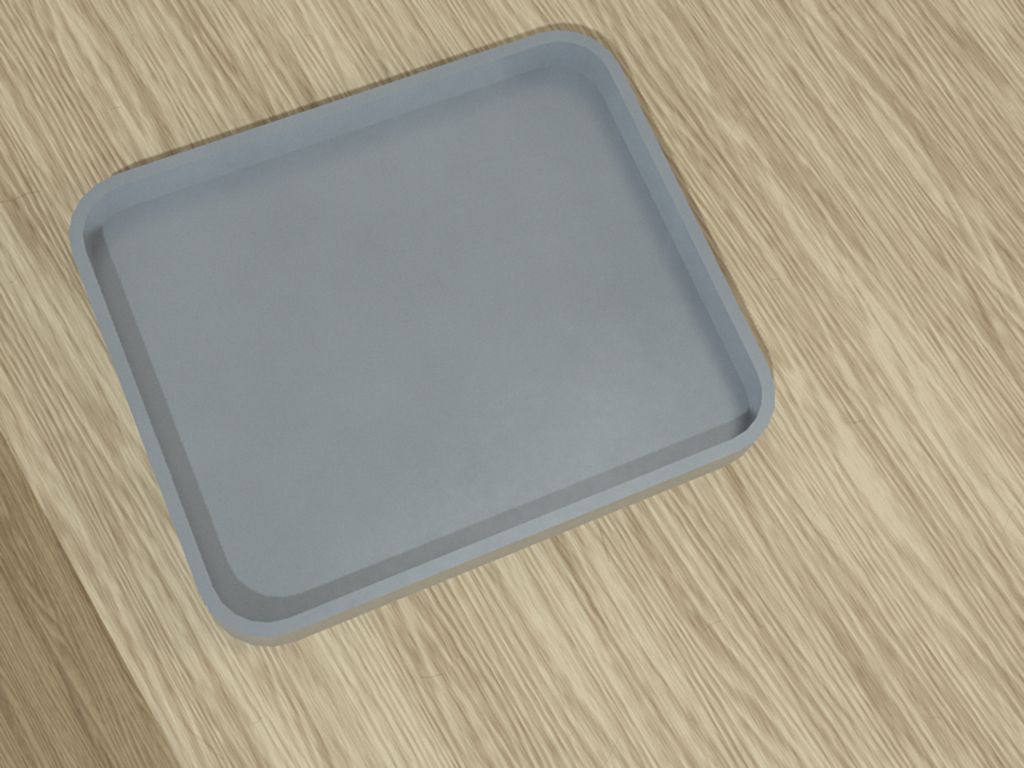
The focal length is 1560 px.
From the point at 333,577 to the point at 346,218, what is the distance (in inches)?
6.03

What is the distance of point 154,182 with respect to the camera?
0.638 metres

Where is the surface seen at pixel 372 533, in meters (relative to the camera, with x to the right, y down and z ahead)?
(-0.055, 0.059, 0.616)

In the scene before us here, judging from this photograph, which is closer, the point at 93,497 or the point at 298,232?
the point at 93,497

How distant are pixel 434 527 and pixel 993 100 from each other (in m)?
0.324

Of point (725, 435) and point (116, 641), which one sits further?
point (725, 435)

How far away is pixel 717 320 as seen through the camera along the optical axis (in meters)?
0.652

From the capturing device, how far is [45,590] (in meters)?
1.501

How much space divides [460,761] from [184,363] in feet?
0.634

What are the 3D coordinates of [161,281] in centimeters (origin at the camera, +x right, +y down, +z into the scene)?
(-14.4, -4.2, 64.0)

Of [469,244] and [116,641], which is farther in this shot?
[469,244]

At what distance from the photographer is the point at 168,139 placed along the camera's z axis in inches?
26.12

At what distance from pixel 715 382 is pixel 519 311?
8.7cm

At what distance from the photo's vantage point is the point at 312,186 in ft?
2.164

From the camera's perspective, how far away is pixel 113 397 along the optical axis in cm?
62.7

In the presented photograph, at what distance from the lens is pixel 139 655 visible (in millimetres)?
596

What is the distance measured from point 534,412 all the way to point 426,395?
0.147 feet

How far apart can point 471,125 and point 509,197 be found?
37 millimetres

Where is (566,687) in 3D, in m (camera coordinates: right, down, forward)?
(0.021, 0.119, 0.608)

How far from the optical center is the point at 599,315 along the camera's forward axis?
0.654m

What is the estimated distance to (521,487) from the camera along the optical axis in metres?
0.628
